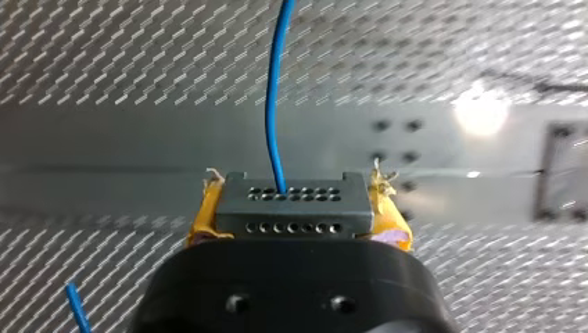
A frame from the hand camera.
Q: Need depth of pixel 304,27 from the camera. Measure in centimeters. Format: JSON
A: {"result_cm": 38.8}
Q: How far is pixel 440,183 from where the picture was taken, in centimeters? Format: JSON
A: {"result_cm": 41.3}
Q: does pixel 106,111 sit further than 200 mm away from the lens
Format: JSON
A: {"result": true}
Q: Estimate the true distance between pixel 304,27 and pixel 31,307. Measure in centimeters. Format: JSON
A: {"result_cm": 42.7}
